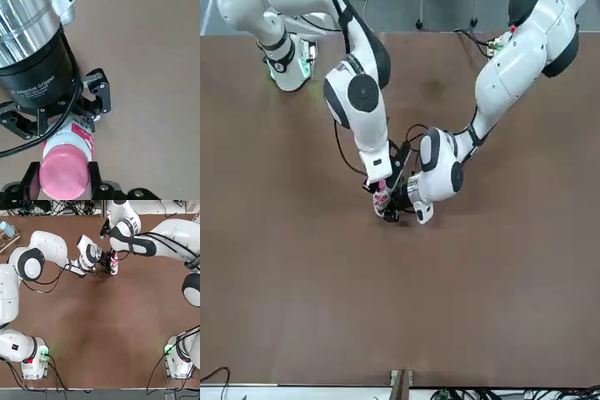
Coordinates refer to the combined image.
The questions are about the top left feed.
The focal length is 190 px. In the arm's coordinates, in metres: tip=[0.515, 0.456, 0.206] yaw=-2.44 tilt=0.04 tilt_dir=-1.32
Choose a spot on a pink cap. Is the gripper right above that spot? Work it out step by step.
Pink cap: pixel (64, 176)
Where the gripper would land: (65, 169)
Offset right in the image ≈ -0.001 m
Offset up in the image ≈ -0.001 m
Image right, in the arm's axes = (cos(yaw), sin(yaw)) = (cos(-2.44), sin(-2.44)) = (-0.764, -0.645)
Image up, in the arm's axes = (-sin(yaw), cos(yaw)) = (0.645, -0.764)
Move = offset right * image right + offset up * image up = -0.001 * (-0.764, -0.645) + (-0.001) * (0.645, -0.764) = (0.000, 0.001) m
Goal = tip + move = (0.515, 0.456) + (0.000, 0.001) = (0.515, 0.457) m
Length of the move = sqrt(0.000^2 + 0.001^2) = 0.001 m
Lined up (within 0.02 m)? 0.001 < 0.02, so yes
